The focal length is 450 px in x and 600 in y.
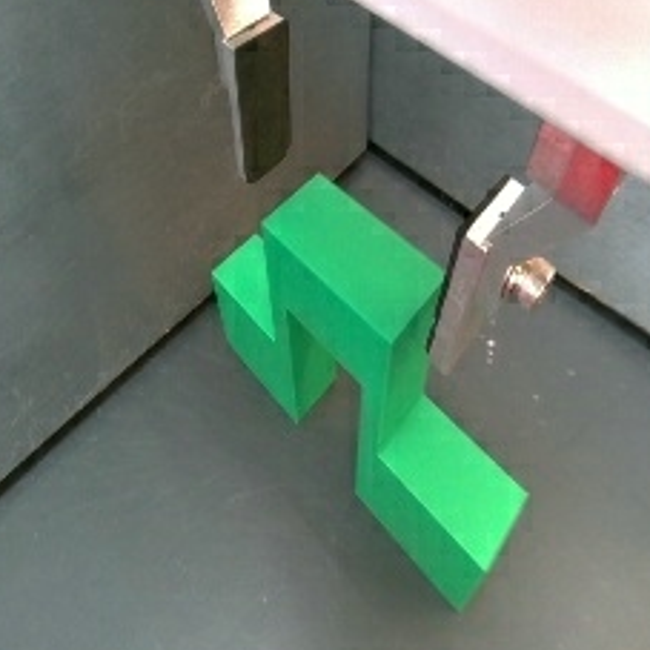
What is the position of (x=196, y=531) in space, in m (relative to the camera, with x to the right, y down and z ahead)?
(-0.061, 0.073, 0.209)

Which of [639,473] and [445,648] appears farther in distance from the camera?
[639,473]

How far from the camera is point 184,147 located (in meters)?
0.261

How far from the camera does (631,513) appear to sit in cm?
21.0

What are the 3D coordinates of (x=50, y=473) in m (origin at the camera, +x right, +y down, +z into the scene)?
(-0.140, 0.057, 0.224)

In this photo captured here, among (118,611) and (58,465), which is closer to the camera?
(118,611)

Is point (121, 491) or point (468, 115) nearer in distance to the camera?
point (121, 491)

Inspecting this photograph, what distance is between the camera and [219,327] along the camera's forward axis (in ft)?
0.876

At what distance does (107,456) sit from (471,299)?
0.640ft

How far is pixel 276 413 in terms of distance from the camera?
0.239 m

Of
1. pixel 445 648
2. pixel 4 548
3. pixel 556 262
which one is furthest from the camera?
pixel 556 262

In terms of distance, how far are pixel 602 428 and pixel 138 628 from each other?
0.235m

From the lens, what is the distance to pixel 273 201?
29.4 cm

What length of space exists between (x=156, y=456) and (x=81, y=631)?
65 millimetres

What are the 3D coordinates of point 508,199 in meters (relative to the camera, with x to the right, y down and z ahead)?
(0.045, -0.023, 0.111)

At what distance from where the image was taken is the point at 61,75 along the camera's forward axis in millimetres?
227

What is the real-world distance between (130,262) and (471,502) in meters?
0.195

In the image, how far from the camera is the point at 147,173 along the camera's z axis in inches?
9.85

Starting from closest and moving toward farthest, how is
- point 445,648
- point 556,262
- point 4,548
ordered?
1. point 445,648
2. point 4,548
3. point 556,262

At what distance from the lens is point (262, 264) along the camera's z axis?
229mm

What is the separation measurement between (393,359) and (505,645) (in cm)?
11.4

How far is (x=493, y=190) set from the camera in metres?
0.114

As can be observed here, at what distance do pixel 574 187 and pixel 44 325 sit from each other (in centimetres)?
23.4
